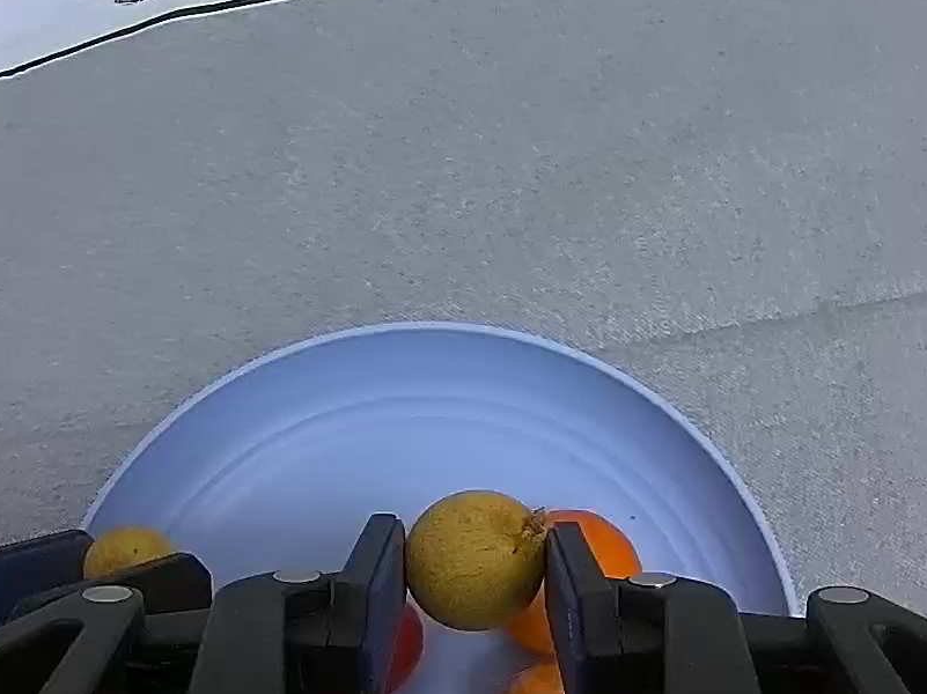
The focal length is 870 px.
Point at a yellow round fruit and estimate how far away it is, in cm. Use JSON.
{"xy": [475, 545], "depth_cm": 13.2}
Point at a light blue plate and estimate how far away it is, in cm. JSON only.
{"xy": [269, 472], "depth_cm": 24.7}
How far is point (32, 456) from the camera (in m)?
0.265
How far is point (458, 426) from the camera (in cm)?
24.9
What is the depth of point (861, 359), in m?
0.255
